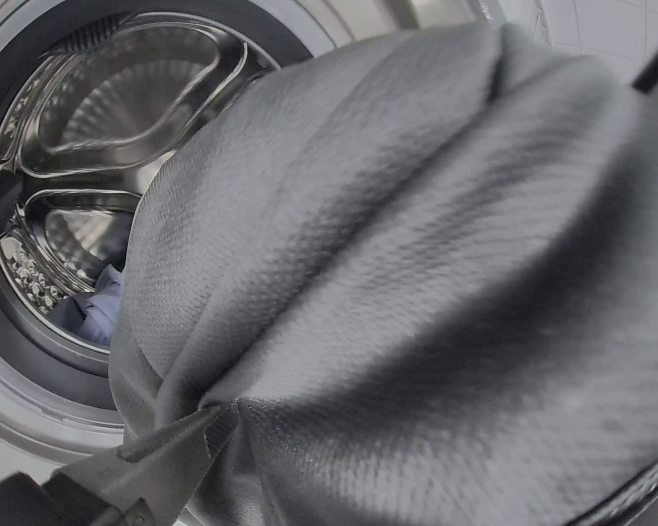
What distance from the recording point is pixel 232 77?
0.323 m

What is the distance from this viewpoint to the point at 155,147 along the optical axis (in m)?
0.295

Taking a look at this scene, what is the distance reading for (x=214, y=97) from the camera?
31.9cm

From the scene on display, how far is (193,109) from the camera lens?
1.010ft

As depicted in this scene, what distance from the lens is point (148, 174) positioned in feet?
1.004
